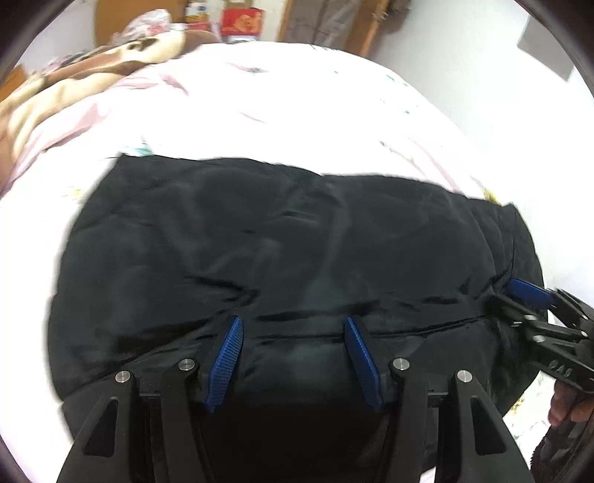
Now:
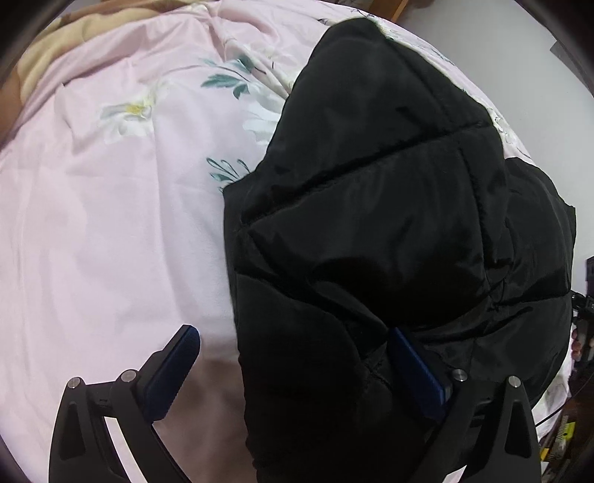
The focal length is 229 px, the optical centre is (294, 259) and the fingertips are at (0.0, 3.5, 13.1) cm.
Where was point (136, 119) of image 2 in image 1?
[77, 200]
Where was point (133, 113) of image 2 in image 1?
[76, 197]
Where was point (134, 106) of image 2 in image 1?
[77, 189]
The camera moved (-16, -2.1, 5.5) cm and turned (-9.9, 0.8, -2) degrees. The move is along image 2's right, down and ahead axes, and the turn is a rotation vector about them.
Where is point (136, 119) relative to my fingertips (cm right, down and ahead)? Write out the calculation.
In image 1: (77, 200)
Lens distortion: too large to triangulate
Depth by eye: about 13.7 cm
Right of the camera: about -14.0 cm
Down from the camera: about -12.4 cm
Offset = (right, down, depth) - fingertips = (-14.0, -12.4, 13.7) - (0.0, 3.5, 13.1) = (-14.0, -15.9, 0.6) cm
Would closing now pinch that exact spot? no
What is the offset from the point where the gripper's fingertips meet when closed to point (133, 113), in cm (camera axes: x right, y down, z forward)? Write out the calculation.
In image 1: (76, 197)
Lens distortion: too large to triangulate
Depth by eye: about 13.9 cm
Right of the camera: about -15.0 cm
Down from the camera: about -13.6 cm
Offset = (right, down, depth) - fingertips = (-15.0, -13.6, 13.9) - (0.0, 3.5, 13.1) = (-15.0, -17.1, 0.8) cm
Would closing now pinch that exact spot? no
